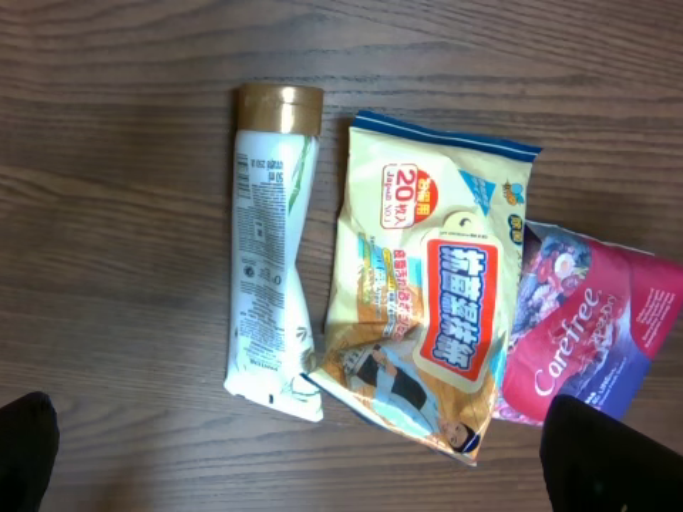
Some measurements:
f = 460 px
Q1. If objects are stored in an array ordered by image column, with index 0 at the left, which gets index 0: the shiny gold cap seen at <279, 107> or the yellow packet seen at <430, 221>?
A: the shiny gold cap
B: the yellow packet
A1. A

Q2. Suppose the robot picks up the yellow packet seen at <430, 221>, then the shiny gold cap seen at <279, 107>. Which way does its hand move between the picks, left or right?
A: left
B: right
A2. A

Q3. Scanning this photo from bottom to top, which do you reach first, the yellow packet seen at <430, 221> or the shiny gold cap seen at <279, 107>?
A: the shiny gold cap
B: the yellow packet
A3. B

